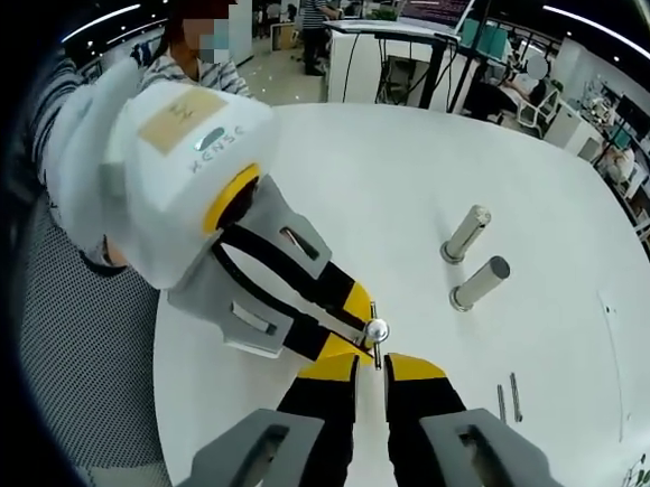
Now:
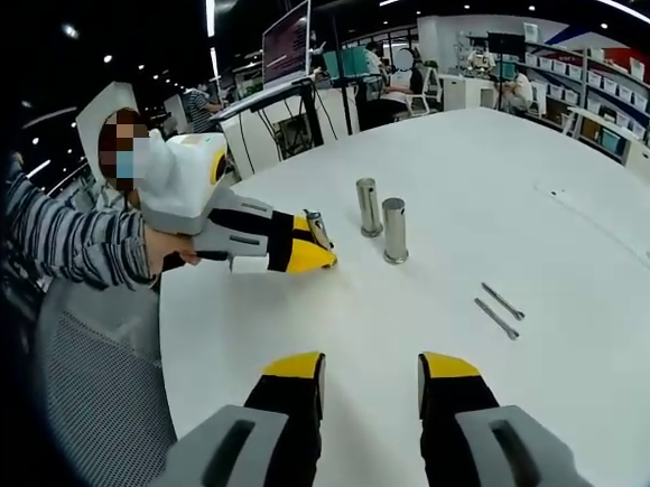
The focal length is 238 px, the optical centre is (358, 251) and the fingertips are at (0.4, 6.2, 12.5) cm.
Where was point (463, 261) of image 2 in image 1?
[510, 340]
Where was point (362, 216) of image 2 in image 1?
[453, 236]
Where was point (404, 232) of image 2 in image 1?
[486, 292]
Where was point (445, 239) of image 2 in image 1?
[509, 306]
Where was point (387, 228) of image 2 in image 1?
[474, 276]
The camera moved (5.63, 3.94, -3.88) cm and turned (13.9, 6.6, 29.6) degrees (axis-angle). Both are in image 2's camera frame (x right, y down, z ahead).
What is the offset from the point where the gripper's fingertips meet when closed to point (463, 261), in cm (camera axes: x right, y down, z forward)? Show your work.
In image 1: (510, 340)
Lens distortion: too large to triangulate
Depth by eye ≈ 22.2 cm
Right of the camera ≈ 10.5 cm
Down from the camera ≈ 1.0 cm
Offset = (right, down, depth) − fingertips = (10.5, 1.0, 22.2) − (0.4, 6.2, 12.5) = (10.1, -5.2, 9.7) cm
Is that point where the fingertips would close? no
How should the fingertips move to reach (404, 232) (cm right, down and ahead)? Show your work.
In image 1: (486, 292)
Lens distortion: too large to triangulate
Depth by eye ≈ 21.3 cm
Right of the camera = (x − centre x) × depth / focal length = (404 − 358) × 21.3 / 238 = 4.1 cm
Down from the camera = (y − centre y) × depth / focal length = (232 − 251) × 21.3 / 238 = -1.7 cm
Offset = (right, down, depth) − fingertips = (4.1, -1.7, 21.3) − (0.4, 6.2, 12.5) = (3.7, -7.9, 8.8) cm
Is that point where the fingertips would close? no
